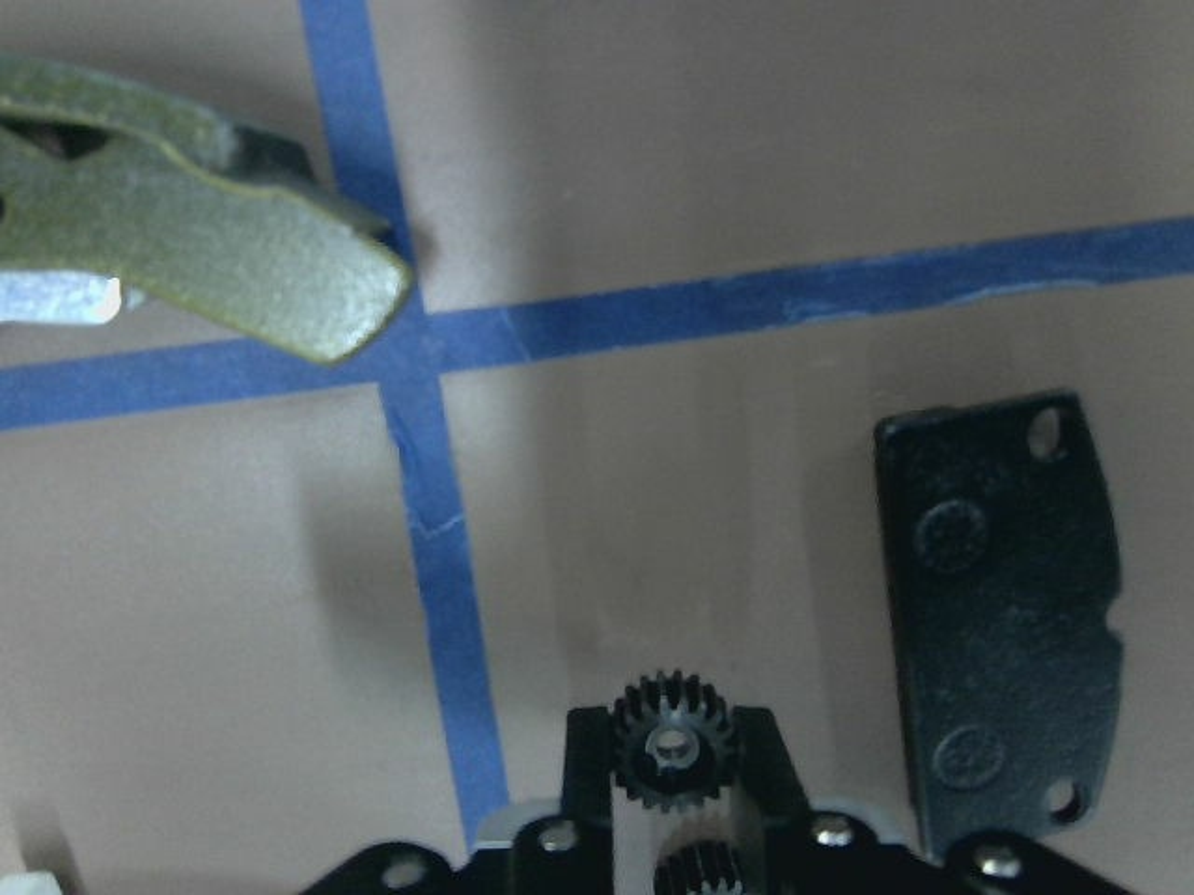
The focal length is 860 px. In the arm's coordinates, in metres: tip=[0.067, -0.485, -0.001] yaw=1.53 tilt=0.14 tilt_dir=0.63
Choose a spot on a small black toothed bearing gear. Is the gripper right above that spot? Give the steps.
Small black toothed bearing gear: at (674, 728)
Where the gripper would land: (669, 760)
Gap right in the picture ≈ -0.002 m
Gap up in the picture ≈ 0.016 m
Picture right, in the arm's axes = (cos(yaw), sin(yaw)) = (cos(1.53), sin(1.53)) = (0.041, 0.999)
Picture up, in the arm's axes = (-sin(yaw), cos(yaw)) = (-0.999, 0.041)
Move = gap right × picture right + gap up × picture up = -0.002 × (0.041, 0.999) + 0.016 × (-0.999, 0.041) = (-0.016, -0.001) m
Target = tip + move = (0.067, -0.485) + (-0.016, -0.001) = (0.051, -0.486) m
Distance to move = √((-0.016)² + (-0.001)²) = 0.016 m
Lined up (within 0.02 m)? 0.016 < 0.02, so yes
